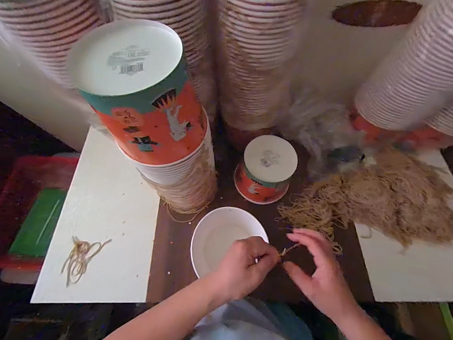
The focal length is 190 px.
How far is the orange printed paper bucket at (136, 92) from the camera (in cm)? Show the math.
Edges: (115, 21), (162, 164)
Actual span ≈ 21.3 cm
Apparent span = √((162 − 115)² + (164 − 21)²) = 151 px
Distance from the camera = focal length × actual span ÷ apparent span = 190 × 21.3 ÷ 151 = 26.8 cm
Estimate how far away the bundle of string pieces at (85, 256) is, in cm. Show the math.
Edges: (105, 241), (67, 286)
Actual span ≈ 15.0 cm
Apparent span = √((105 − 67)² + (286 − 241)²) = 59 px
Distance from the camera = focal length × actual span ÷ apparent span = 190 × 15.0 ÷ 59 = 48.3 cm
